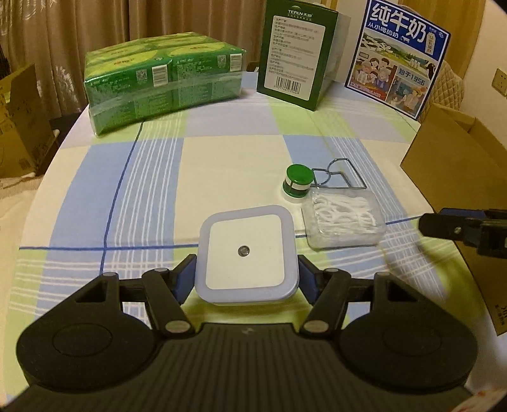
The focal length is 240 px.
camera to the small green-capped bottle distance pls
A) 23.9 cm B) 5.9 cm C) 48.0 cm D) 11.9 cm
A)

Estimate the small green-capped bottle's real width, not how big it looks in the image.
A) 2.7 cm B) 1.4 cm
A)

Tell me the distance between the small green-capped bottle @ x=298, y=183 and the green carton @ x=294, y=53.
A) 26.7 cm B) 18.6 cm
A)

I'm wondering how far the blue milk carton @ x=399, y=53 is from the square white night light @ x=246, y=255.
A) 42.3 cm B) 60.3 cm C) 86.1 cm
B)

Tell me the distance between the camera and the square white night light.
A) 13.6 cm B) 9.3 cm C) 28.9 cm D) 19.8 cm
A)

